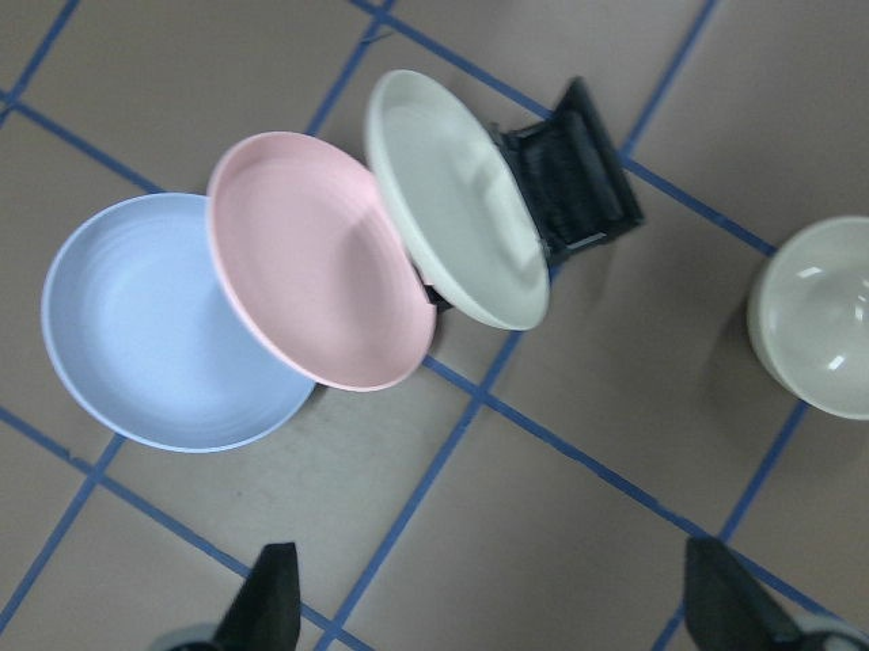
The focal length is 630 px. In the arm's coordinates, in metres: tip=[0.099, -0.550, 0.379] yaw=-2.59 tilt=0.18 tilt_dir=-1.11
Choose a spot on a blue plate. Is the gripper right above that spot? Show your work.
Blue plate: pixel (150, 346)
Going straight down, the gripper lands at: (450, 425)
Error right in the image ≈ -0.243 m
Error up in the image ≈ 0.072 m
Image right, in the arm's axes = (cos(yaw), sin(yaw)) = (cos(-2.59), sin(-2.59)) = (-0.852, -0.524)
Image up, in the arm's axes = (-sin(yaw), cos(yaw)) = (0.524, -0.852)
Move = error right × image right + error up × image up = -0.243 × (-0.852, -0.524) + 0.072 × (0.524, -0.852) = (0.245, 0.066) m
Target = tip + move = (0.099, -0.550) + (0.245, 0.066) = (0.344, -0.484) m
Distance to move = √(0.245² + 0.066²) = 0.254 m
Lined up (within 0.02 m)? 0.254 ≥ 0.02, so no
